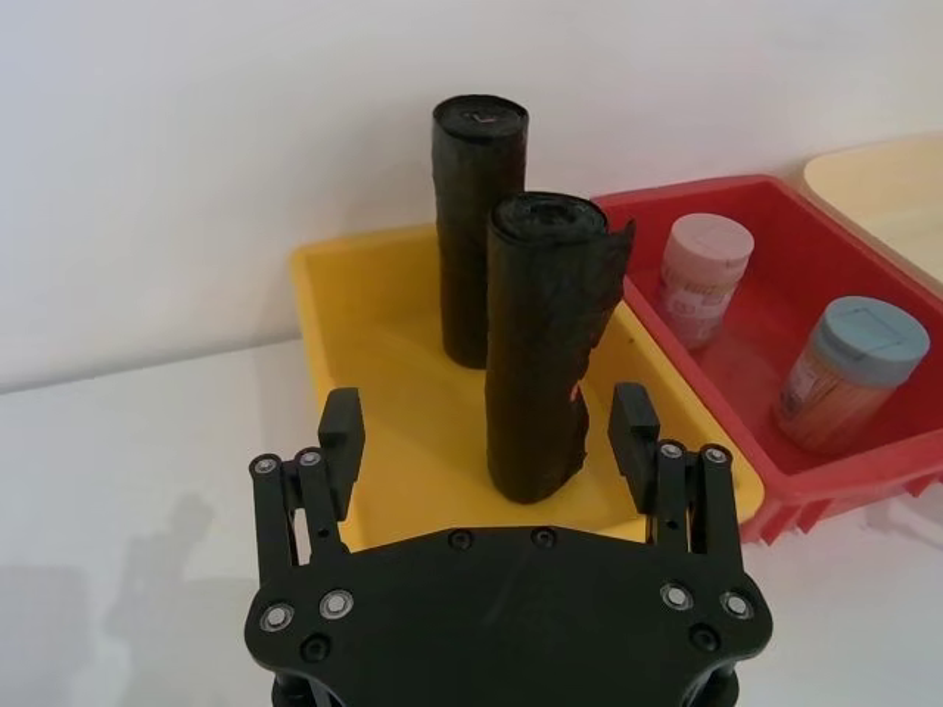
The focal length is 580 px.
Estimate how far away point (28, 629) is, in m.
0.256
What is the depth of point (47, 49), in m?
0.243
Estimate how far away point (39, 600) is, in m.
0.265
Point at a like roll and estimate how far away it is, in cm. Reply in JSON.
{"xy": [472, 223], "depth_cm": 29.3}
